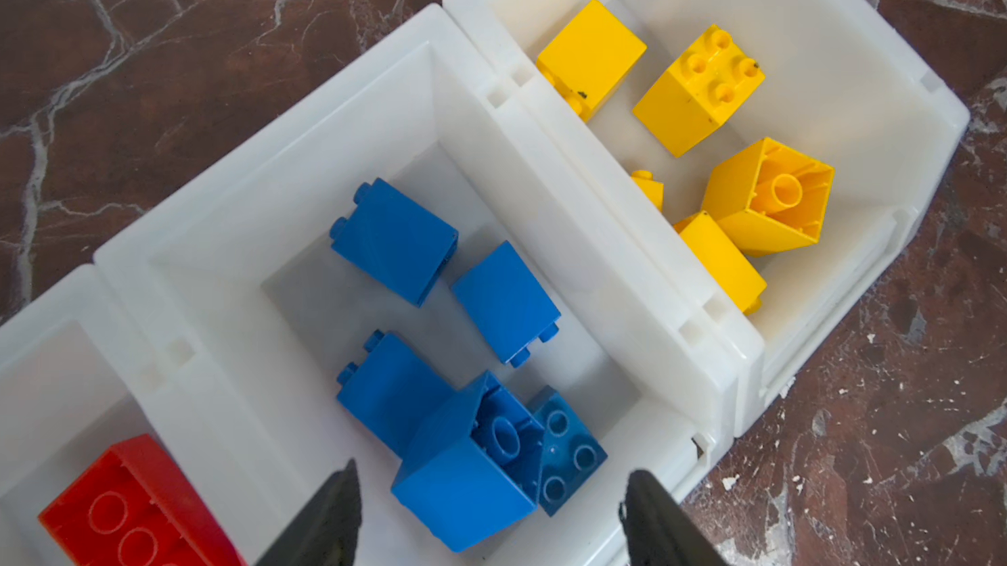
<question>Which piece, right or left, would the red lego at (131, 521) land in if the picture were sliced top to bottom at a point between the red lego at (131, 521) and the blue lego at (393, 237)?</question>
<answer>left</answer>
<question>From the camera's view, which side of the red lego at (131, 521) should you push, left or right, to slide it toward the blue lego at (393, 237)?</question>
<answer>left</answer>
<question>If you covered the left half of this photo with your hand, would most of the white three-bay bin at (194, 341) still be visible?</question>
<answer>no</answer>
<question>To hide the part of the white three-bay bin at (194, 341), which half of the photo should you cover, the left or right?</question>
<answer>left</answer>
